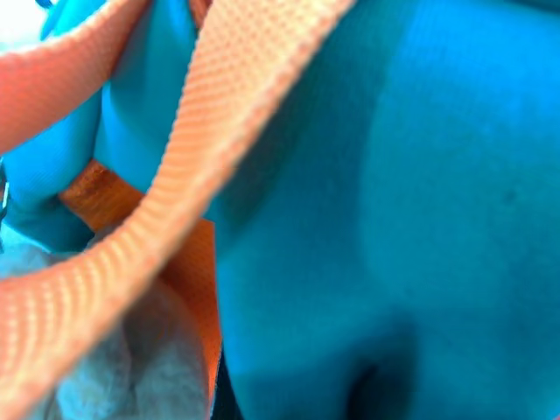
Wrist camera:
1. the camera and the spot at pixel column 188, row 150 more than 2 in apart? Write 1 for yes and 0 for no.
1
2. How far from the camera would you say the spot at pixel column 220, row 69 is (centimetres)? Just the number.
6.2
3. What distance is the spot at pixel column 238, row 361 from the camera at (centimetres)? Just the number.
6.7
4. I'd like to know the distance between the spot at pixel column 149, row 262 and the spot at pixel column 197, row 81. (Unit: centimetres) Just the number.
3.4
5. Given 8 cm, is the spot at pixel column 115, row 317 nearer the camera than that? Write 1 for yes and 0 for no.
1
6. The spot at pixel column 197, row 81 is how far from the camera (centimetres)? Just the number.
6.5
